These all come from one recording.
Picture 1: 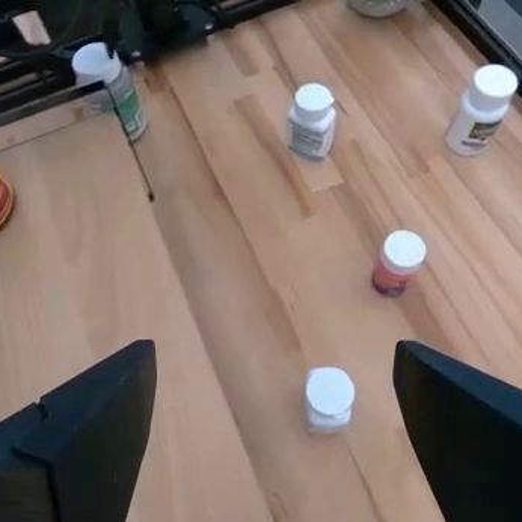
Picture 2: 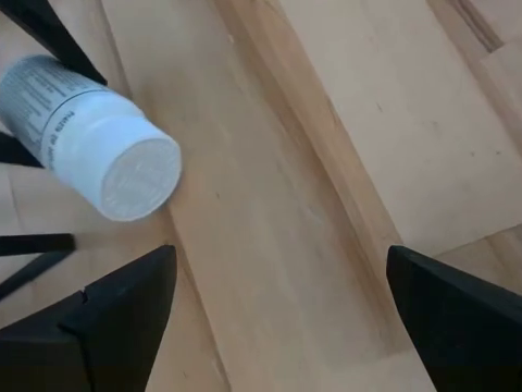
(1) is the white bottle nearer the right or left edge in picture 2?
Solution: Left.
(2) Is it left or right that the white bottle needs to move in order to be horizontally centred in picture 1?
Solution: Left.
